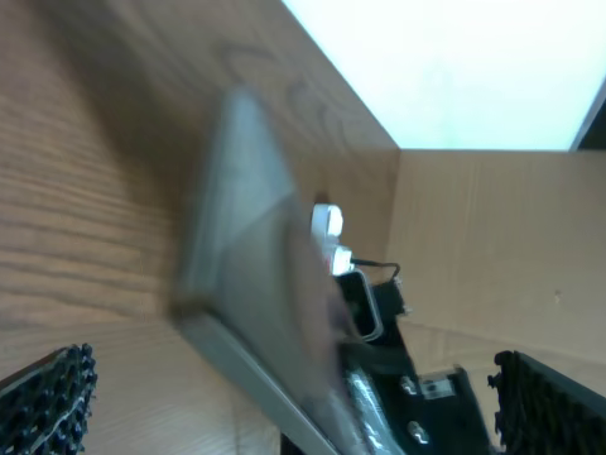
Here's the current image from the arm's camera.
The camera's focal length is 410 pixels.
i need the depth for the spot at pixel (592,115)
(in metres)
Roughly 0.665 m
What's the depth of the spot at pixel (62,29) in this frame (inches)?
Roughly 10.0 in
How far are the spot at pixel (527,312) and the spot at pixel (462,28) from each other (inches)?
Roughly 23.4 in
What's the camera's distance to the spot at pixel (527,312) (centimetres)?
Roughly 82.0 cm
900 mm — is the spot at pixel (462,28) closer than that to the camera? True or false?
True
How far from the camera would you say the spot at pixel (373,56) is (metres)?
Roughly 0.577 m
